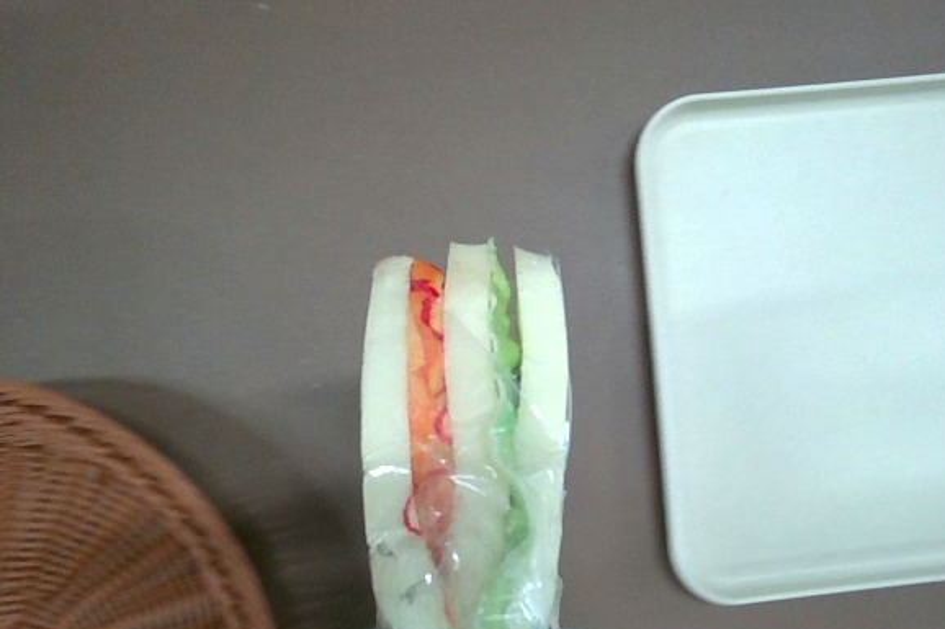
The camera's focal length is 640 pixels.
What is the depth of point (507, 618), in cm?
11.0
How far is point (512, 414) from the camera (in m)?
0.119
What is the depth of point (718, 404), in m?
0.339
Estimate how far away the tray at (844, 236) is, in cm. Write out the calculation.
True span ≈ 26.9 cm
Opposite edges: (837, 86), (881, 586)
Span in pixels = √((881 − 837)² + (586 − 86)²) = 502 px
Distance from the camera = focal length × true span ÷ span in pixels = 640 × 26.9 ÷ 502 = 34.3 cm
